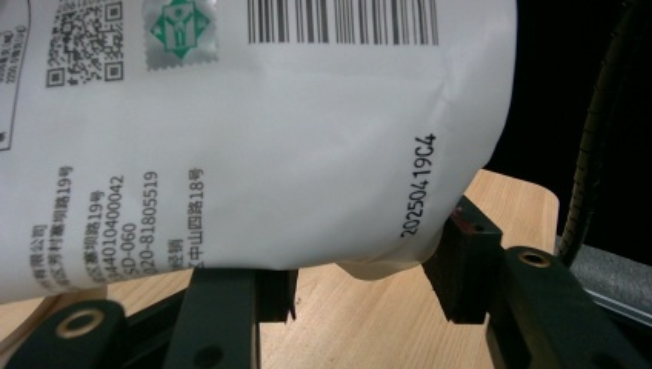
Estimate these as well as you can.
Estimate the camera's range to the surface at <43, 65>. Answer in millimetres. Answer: ~63 millimetres
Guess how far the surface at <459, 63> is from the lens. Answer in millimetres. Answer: ~61 millimetres
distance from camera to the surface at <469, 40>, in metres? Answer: ~0.061 metres
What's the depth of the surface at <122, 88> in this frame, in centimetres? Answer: ~6.1 centimetres
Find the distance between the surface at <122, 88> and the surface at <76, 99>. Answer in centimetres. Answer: ~0.9 centimetres
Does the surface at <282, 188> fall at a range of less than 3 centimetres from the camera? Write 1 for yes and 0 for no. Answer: 0
